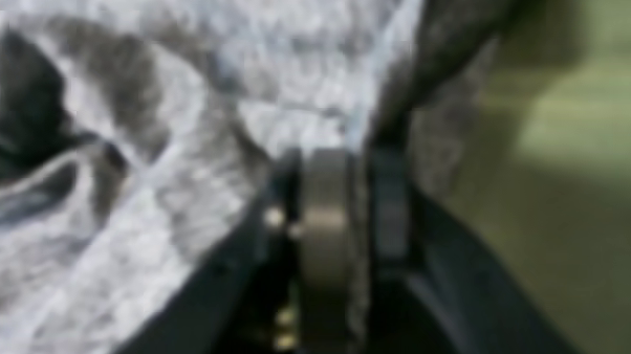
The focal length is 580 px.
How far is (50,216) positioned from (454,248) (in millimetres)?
118

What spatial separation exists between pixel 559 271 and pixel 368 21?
0.215 ft

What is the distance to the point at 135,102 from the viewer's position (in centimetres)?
14.2

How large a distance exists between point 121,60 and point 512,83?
91mm

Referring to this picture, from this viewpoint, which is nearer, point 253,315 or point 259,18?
point 253,315

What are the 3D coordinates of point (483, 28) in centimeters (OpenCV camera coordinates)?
(3.5, -3.0, 11.8)

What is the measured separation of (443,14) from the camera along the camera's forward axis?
11.4 cm

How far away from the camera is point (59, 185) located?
0.158 metres

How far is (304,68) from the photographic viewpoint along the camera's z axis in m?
0.133

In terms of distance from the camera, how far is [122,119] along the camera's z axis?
0.141 meters

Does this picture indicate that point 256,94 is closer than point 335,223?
No

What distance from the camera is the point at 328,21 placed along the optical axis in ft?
0.423

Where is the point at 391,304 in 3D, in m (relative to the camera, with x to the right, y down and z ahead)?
(0.012, 0.020, 0.090)

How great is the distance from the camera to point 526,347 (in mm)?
64

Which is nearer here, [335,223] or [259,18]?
[335,223]

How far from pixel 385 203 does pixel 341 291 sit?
0.053 feet

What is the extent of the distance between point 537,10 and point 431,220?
5.9 cm

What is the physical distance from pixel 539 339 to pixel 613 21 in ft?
0.264

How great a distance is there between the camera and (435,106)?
11.9 cm

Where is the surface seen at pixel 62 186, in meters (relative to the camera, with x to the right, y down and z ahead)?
(-0.068, 0.003, 0.159)

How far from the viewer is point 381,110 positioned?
113 millimetres
